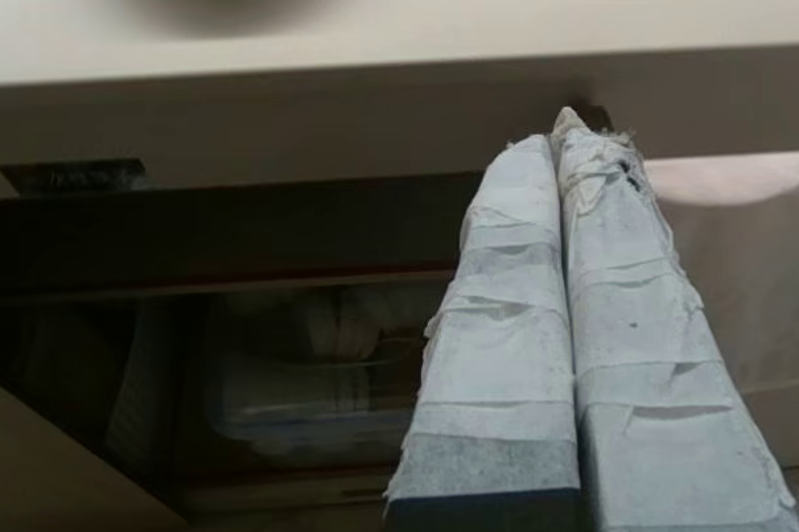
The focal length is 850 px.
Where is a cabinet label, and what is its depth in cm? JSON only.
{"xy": [75, 176], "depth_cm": 40.1}
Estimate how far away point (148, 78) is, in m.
0.327
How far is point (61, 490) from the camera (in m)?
0.860
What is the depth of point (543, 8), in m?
0.345
